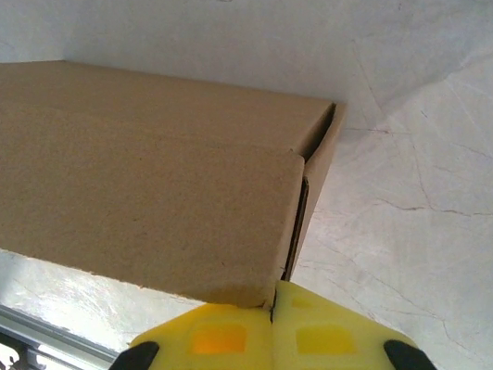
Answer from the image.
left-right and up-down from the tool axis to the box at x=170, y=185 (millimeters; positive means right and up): [-28, 21]
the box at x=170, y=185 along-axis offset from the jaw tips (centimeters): 2
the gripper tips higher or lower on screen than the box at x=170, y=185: lower
